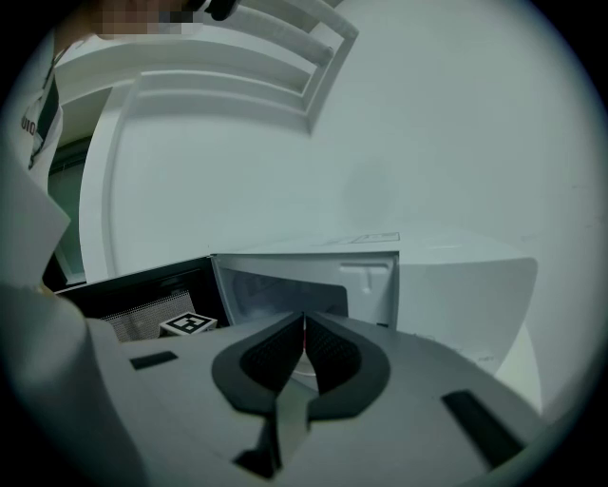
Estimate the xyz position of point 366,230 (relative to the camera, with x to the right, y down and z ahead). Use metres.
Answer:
(0.262, -0.038, 0.587)

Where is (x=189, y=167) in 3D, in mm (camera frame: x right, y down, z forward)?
(-423, -263, 413)

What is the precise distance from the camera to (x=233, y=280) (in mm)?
294

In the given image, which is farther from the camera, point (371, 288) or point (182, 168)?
point (182, 168)

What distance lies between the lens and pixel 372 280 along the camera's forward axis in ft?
0.323

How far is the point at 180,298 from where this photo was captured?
21.7cm

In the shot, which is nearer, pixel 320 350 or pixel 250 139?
pixel 320 350

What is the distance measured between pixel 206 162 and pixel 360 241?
2.001 ft

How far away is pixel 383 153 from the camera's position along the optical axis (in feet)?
1.531

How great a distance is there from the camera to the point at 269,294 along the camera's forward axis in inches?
15.48

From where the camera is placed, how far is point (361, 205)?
586mm

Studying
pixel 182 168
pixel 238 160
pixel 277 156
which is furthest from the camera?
pixel 277 156

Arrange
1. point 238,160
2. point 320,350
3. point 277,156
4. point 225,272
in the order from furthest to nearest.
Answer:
1. point 277,156
2. point 238,160
3. point 225,272
4. point 320,350

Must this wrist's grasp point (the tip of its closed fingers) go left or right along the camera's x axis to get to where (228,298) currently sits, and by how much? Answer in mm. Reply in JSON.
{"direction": "left", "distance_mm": 160}

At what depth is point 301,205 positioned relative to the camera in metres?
0.706

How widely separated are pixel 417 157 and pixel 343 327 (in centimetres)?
56.7

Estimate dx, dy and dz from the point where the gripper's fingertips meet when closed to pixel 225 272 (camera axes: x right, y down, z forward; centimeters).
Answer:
(-16.1, 1.7, 17.3)

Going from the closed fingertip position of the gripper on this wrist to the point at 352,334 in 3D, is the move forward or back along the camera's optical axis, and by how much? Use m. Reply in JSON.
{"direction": "back", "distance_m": 0.038}

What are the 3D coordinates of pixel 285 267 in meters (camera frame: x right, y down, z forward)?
(-0.021, 0.030, 0.151)

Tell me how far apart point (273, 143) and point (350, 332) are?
79.3cm

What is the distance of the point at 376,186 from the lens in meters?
0.518

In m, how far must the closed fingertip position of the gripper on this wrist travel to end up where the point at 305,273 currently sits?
0.037

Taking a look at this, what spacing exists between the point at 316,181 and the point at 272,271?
712 mm

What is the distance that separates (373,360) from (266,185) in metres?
0.652

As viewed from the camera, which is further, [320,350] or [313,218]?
[313,218]

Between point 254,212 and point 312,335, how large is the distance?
0.543 metres

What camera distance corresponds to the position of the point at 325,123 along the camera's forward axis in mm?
655
